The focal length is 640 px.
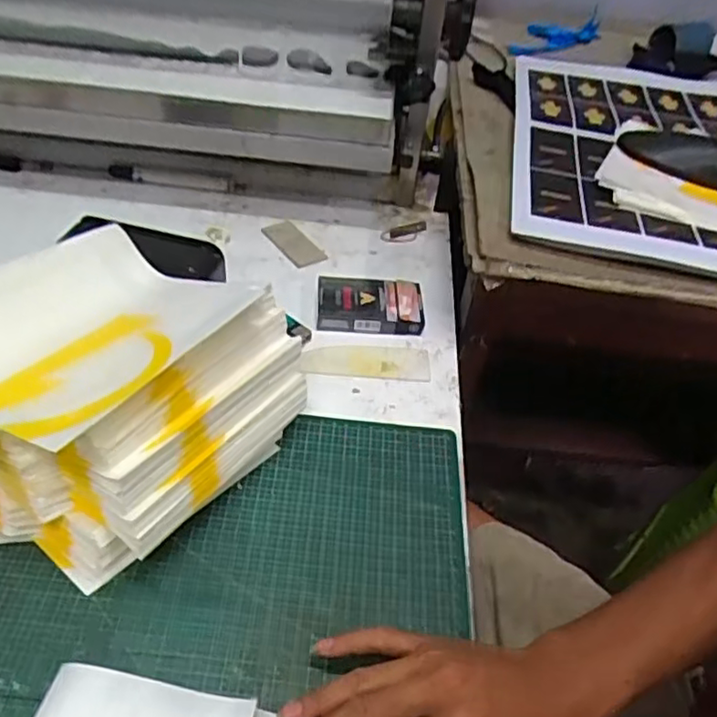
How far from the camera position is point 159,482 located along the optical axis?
0.38 m

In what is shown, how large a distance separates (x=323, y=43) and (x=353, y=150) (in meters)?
0.13

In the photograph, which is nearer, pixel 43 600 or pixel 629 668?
pixel 629 668

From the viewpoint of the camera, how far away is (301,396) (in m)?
0.49

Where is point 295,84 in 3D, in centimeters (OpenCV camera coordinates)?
(-7.6, -31.3, 79.3)

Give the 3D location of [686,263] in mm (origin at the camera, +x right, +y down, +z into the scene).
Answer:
(277, -77, 576)

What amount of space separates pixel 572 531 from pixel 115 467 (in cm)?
114.9

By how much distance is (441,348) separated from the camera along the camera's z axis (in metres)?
0.61

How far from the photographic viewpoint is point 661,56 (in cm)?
97.9

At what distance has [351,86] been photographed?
2.628ft

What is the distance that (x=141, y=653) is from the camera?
36.1 cm

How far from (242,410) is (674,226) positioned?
425mm

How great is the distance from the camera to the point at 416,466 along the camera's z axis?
494 millimetres

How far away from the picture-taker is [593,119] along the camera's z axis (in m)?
0.80

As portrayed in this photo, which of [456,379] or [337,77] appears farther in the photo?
[337,77]

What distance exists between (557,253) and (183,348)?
0.34 m

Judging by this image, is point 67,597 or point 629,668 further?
point 67,597

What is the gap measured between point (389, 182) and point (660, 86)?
426 mm

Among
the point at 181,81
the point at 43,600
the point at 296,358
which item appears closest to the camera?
the point at 43,600

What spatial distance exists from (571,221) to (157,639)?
48.3 cm

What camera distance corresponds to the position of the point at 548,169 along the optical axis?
0.68 meters

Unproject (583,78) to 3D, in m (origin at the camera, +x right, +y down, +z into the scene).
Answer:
(0.293, -0.360, 0.918)

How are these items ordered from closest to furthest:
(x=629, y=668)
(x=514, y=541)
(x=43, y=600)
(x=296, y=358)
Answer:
1. (x=629, y=668)
2. (x=43, y=600)
3. (x=296, y=358)
4. (x=514, y=541)
